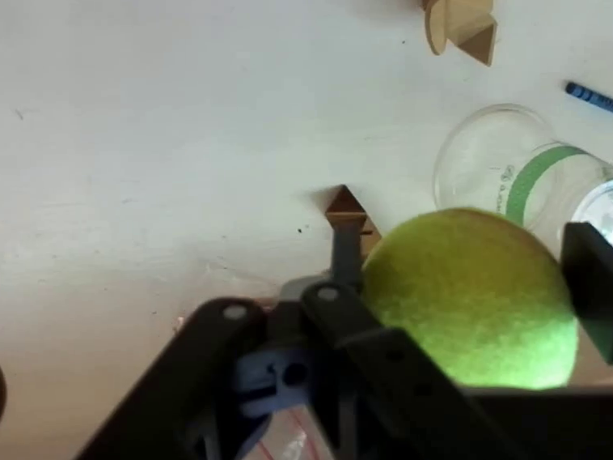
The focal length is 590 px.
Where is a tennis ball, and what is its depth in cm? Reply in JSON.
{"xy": [462, 274], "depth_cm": 14.2}
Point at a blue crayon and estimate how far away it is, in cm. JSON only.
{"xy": [610, 104], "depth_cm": 39.5}
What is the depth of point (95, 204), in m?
0.320
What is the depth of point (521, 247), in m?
0.150
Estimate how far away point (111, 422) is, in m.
0.088
